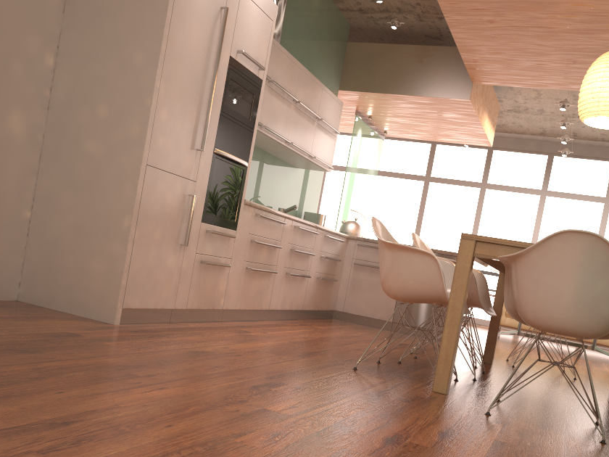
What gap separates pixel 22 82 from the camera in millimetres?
3691

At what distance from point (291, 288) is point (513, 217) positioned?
665 centimetres

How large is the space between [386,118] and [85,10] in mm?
5398

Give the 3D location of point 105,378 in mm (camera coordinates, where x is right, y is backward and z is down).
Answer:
(-697, -2218, 523)

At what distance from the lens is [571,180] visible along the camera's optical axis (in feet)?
35.4

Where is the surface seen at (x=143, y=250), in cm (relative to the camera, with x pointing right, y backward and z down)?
(-91, -368, 13)

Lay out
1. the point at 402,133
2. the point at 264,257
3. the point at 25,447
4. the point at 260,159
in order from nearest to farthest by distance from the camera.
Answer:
the point at 25,447, the point at 264,257, the point at 260,159, the point at 402,133

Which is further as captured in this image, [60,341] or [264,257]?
[264,257]

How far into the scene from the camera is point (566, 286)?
2692 millimetres

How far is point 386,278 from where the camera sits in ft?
11.4

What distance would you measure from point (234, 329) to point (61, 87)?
1.80 meters

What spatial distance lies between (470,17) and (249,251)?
273 centimetres

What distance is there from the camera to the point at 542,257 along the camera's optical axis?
275 cm

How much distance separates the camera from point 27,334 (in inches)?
110

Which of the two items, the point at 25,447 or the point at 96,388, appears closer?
the point at 25,447

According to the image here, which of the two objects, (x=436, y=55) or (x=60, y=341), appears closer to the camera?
(x=60, y=341)

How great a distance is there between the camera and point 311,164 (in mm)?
6628

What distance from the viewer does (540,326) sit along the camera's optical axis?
110 inches

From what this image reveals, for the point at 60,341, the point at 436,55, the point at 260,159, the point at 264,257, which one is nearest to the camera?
the point at 60,341

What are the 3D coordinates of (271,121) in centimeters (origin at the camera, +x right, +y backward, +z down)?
(-28, -555, -90)

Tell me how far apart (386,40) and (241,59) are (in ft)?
13.8

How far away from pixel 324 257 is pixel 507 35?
2544 mm

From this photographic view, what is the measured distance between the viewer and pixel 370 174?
30.9ft
